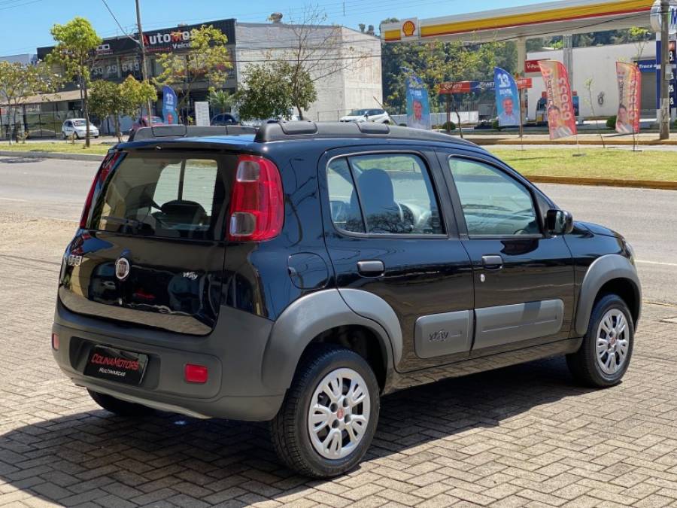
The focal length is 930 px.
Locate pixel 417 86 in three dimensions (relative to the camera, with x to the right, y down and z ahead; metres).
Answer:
(3.26, -6.86, 38.12)

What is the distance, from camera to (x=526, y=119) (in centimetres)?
6156

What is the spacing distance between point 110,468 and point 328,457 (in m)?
1.16

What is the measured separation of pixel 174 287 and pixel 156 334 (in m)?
0.25

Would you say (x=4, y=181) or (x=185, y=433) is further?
(x=4, y=181)

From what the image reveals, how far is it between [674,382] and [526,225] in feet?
5.29

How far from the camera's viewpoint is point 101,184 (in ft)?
17.1

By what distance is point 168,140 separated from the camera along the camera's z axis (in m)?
4.93

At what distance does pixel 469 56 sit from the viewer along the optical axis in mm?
44531

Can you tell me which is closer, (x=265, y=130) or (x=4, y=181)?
(x=265, y=130)

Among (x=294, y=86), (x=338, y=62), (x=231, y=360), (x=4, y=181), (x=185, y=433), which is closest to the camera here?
(x=231, y=360)

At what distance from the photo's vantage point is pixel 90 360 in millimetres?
4852

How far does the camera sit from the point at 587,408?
5.80 metres

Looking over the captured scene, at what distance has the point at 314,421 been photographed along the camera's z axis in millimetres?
4520

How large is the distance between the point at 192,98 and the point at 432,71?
32609mm

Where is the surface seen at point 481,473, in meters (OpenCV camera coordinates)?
(0.72, 1.10, 4.66)

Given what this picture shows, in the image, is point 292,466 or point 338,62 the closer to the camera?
point 292,466

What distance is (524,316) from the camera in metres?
5.59

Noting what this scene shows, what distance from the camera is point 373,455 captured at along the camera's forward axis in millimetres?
4980

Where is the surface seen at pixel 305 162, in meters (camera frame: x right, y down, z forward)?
(-0.17, -0.46, 4.69)

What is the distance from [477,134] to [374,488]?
43.4 m

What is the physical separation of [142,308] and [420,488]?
163 cm

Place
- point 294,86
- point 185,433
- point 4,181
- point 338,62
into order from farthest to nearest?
point 338,62
point 294,86
point 4,181
point 185,433
